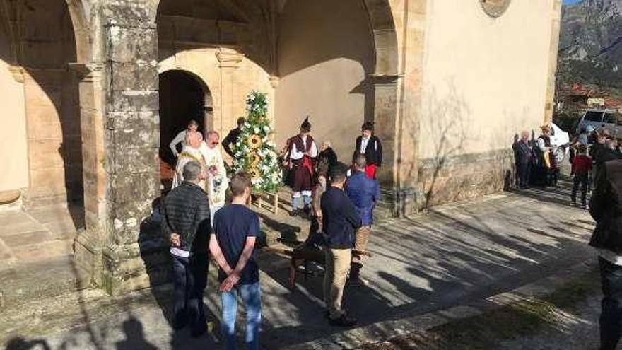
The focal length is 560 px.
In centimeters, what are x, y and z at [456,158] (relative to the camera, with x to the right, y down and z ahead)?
(293, -34, 1126)

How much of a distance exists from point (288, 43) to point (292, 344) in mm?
7880

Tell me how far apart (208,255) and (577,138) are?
13909mm

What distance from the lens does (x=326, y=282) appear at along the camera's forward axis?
5.58m

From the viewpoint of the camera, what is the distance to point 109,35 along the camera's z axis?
590 centimetres

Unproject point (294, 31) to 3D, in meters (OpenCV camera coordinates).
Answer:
(-0.34, -2.96, 11.50)

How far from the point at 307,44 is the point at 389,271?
570 cm

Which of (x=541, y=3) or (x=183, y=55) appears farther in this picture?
(x=541, y=3)

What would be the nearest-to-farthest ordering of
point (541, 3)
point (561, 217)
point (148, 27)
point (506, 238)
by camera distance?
1. point (148, 27)
2. point (506, 238)
3. point (561, 217)
4. point (541, 3)

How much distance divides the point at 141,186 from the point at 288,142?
12.5 feet

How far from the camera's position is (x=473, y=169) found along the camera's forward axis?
1173 cm

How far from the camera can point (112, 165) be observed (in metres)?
6.16

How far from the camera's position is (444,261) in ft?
25.4

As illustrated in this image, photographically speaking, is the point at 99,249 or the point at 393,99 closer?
the point at 99,249

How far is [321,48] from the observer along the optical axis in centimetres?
1099

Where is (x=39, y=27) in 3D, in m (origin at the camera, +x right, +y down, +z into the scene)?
(-4.47, -2.43, 9.20)

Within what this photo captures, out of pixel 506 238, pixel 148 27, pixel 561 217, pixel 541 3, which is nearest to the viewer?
pixel 148 27

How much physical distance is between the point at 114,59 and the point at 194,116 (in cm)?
741

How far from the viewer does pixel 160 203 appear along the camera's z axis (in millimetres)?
7078

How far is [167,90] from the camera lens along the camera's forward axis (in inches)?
554

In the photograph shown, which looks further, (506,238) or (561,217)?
(561,217)

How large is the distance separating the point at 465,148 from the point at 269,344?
7.60 meters

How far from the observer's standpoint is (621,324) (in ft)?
14.5
